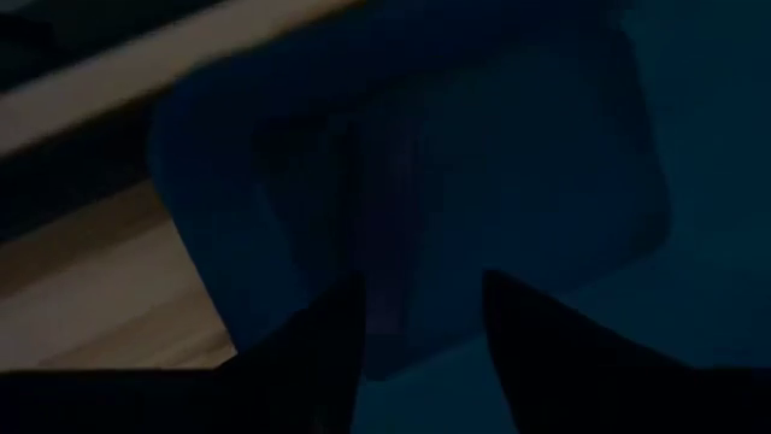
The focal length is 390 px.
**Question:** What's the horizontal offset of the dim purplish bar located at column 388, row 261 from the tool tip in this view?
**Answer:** Left 1.0cm

